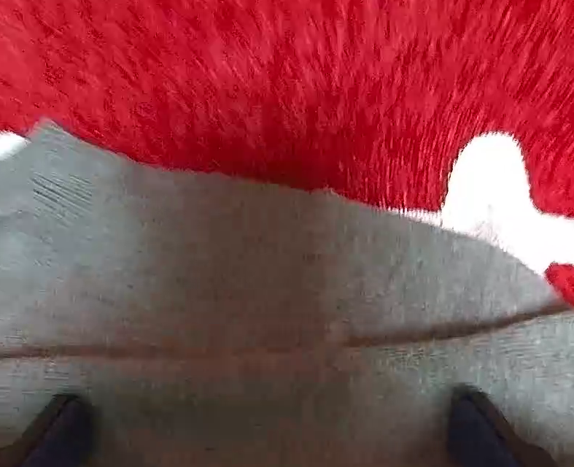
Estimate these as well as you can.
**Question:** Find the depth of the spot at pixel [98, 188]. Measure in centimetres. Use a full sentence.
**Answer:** In this image, the depth of the spot at pixel [98, 188] is roughly 14.5 cm.

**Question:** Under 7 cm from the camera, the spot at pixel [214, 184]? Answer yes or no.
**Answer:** no

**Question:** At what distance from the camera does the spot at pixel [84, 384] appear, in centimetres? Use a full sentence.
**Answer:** The distance from the camera to the spot at pixel [84, 384] is 12.0 cm.

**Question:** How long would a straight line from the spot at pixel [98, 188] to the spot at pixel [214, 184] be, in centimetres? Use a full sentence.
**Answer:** The vector from the spot at pixel [98, 188] to the spot at pixel [214, 184] has a length of 4.0 cm.

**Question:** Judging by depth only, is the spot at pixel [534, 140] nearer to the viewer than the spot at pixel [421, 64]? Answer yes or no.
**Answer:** no

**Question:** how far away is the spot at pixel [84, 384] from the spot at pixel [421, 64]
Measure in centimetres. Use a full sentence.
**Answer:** The spot at pixel [84, 384] lies at a distance from the spot at pixel [421, 64] of about 13.7 cm.

